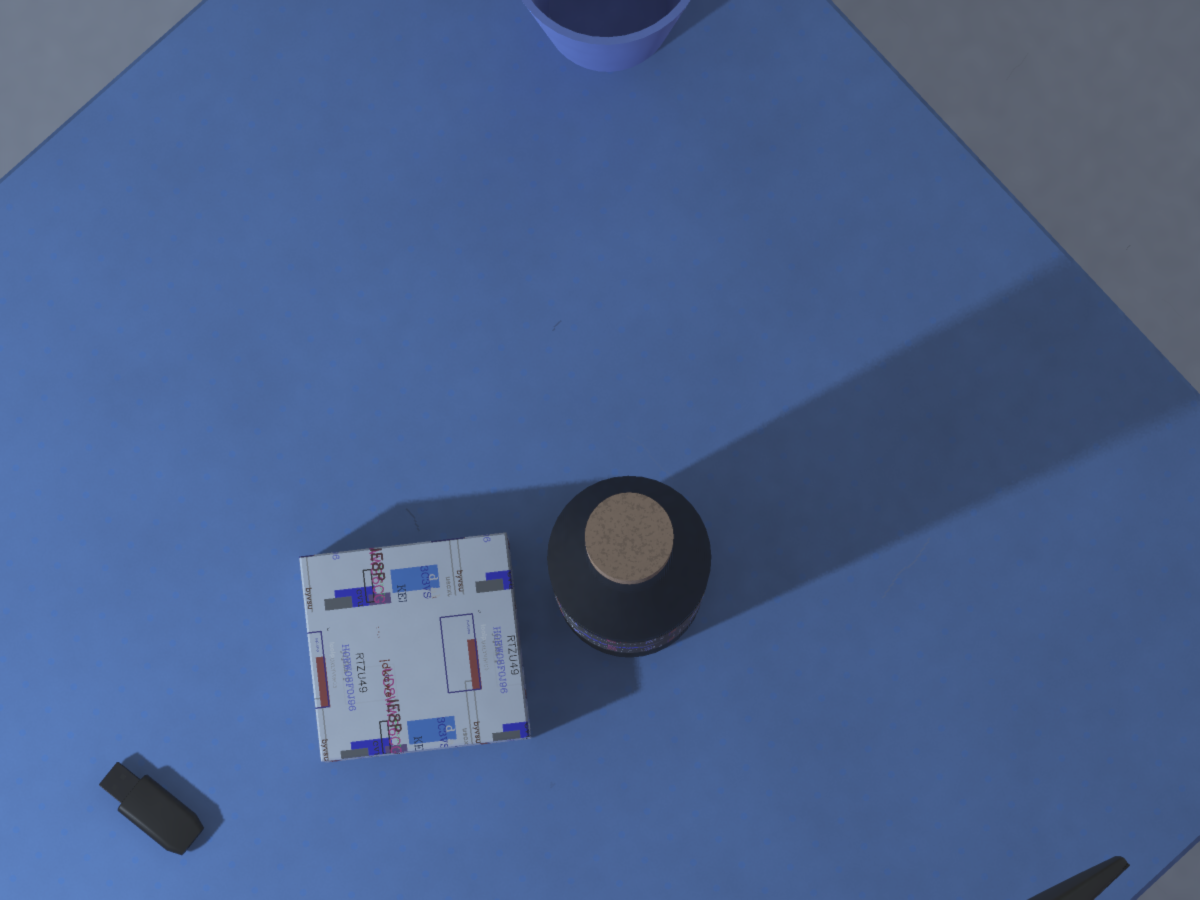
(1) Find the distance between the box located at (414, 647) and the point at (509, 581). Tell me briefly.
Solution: My estimate is 0.05 m.
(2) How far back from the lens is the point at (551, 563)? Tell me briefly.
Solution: I'd say 1.27 m.
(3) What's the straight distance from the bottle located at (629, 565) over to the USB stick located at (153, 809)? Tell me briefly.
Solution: The distance is about 0.30 m.
